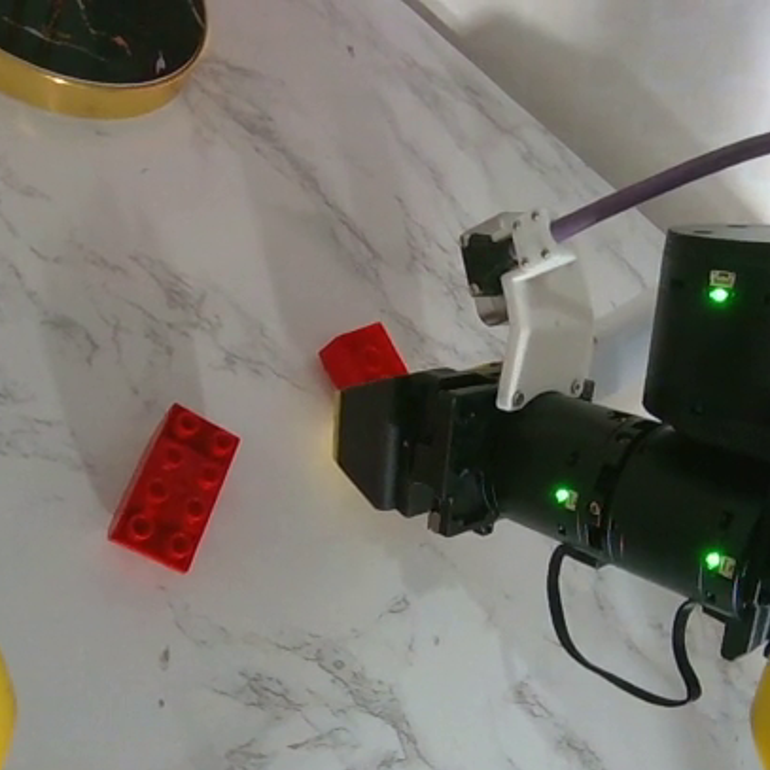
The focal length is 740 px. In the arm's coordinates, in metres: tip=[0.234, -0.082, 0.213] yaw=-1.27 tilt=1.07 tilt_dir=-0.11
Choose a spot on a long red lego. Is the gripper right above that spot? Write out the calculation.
Long red lego: at (163, 511)
Where the gripper would land: (28, 737)
Error right in the picture ~ 0.030 m
Error up in the picture ~ 0.082 m
Picture right, in the arm's axes = (cos(yaw), sin(yaw)) = (cos(-1.27), sin(-1.27)) = (0.296, -0.955)
Picture up, in the arm's axes = (-sin(yaw), cos(yaw)) = (0.955, 0.296)
Move = error right * picture right + error up * picture up = 0.030 * (0.296, -0.955) + 0.082 * (0.955, 0.296) = (0.087, -0.004) m
New position = tip + move = (0.234, -0.082) + (0.087, -0.004) = (0.321, -0.086) m
Distance to move = sqrt(0.087**2 + (-0.004)**2) = 0.087 m
Lined up (within 0.02 m)? 0.087 >= 0.02, so no
